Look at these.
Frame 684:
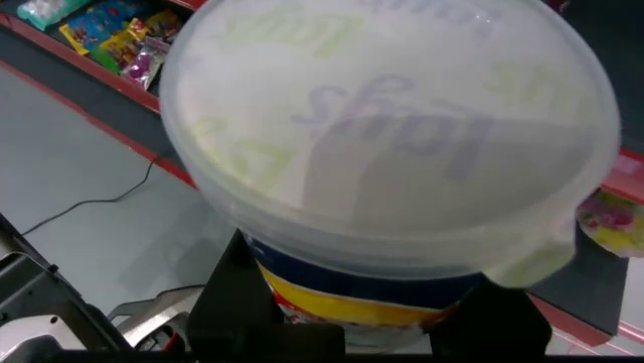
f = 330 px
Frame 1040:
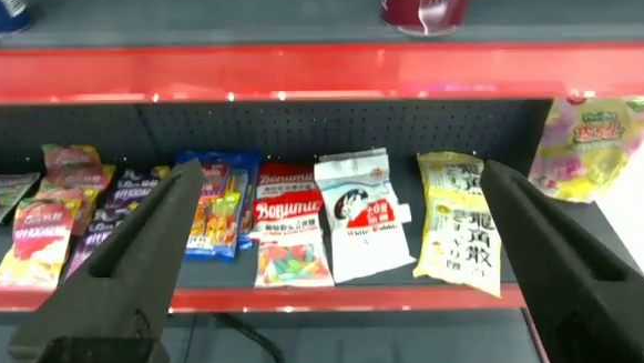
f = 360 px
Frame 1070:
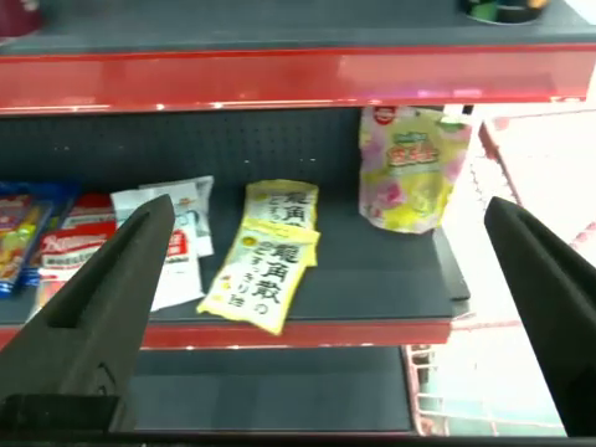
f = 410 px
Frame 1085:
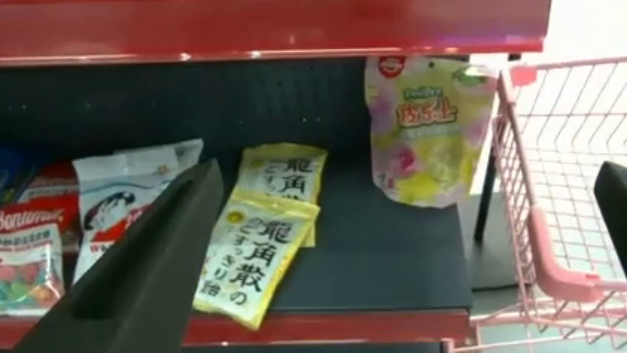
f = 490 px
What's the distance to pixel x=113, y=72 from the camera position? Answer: 2.4 feet.
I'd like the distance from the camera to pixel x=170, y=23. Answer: 1.0 feet.
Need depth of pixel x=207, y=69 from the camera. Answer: 2.3 feet.
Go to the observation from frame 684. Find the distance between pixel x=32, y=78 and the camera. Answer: 4.7 feet.
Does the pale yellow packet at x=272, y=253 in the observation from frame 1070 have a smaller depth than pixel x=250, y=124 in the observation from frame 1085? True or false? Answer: True.
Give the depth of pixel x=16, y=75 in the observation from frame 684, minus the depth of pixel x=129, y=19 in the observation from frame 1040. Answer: 3.9 feet.
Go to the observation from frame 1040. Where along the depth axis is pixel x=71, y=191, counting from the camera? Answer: 2.3 feet.
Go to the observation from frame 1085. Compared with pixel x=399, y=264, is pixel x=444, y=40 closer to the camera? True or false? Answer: True.
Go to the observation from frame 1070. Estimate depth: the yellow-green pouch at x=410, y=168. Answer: 2.1 feet.
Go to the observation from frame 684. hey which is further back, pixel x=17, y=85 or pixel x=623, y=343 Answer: Pixel x=17, y=85.
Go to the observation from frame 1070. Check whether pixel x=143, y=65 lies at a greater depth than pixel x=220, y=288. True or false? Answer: False.
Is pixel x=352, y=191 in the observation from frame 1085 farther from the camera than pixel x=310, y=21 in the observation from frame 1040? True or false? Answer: True.
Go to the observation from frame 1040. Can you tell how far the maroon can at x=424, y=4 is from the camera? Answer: 0.9 feet.
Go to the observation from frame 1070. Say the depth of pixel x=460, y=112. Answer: 2.0 feet.
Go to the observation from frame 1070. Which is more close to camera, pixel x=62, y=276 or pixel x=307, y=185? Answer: Pixel x=62, y=276.
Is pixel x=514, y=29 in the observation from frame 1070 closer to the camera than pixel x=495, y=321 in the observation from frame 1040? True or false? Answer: True.
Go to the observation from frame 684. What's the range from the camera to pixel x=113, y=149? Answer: 4.4 feet.
